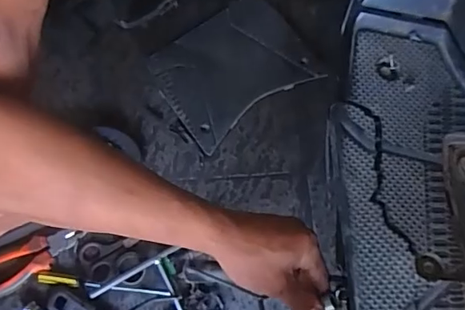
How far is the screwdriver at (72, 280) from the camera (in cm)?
68.2
